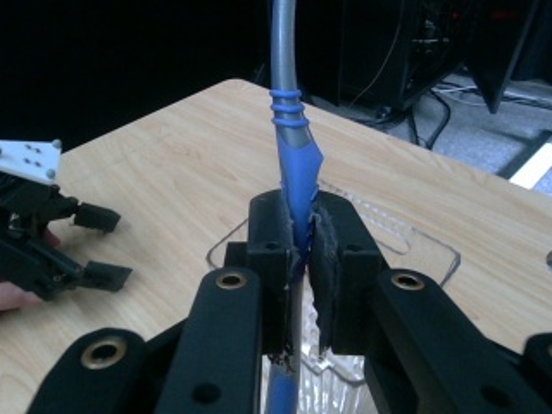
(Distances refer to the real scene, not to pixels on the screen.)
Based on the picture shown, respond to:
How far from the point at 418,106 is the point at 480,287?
1.619 m

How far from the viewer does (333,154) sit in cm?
47.4

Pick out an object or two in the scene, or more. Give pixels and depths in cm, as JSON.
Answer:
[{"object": "toothbrush", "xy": [294, 159], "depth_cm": 9.6}]

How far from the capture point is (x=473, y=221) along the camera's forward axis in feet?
1.229

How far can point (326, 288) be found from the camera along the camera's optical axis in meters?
0.082

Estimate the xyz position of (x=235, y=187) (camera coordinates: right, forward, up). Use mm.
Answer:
(-47, 435, 23)

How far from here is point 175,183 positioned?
1.468ft

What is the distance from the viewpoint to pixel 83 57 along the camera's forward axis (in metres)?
0.990

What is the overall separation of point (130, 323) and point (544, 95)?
2.070 metres

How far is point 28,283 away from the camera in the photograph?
0.886 feet

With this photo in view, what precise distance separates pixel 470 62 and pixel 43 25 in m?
1.731

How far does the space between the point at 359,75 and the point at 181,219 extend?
4.713 ft

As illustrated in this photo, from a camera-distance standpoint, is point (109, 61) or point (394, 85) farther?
point (394, 85)

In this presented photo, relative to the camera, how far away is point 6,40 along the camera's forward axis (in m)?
0.830

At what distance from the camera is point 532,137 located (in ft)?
5.025

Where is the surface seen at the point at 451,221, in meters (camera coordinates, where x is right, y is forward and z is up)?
(0.172, 0.376, -0.014)

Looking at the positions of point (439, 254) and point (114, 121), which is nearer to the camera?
point (439, 254)

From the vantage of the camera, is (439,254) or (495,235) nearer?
(439,254)
